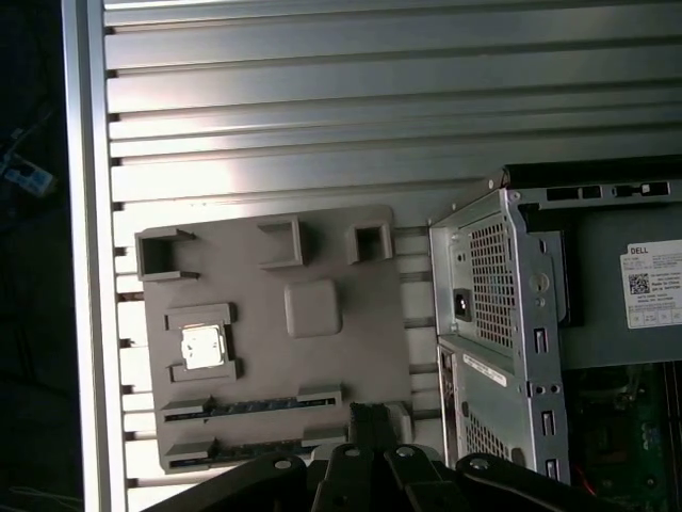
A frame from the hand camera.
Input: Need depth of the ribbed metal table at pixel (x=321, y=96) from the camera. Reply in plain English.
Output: 37.4 centimetres or so.
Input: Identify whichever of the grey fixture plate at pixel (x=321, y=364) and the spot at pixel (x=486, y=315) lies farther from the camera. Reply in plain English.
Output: The grey fixture plate at pixel (x=321, y=364), I'd say.
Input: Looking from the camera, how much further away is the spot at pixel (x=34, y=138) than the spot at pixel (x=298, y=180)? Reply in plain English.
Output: About 80.9 centimetres further away.
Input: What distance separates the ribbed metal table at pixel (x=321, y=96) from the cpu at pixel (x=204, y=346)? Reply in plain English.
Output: Just about 23.8 centimetres.
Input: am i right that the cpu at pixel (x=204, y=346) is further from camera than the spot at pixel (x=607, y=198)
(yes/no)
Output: yes
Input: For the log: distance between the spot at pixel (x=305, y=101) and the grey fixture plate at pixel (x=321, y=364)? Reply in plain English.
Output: roughly 23.0 centimetres
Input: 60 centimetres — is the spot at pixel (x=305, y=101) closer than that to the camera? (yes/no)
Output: yes
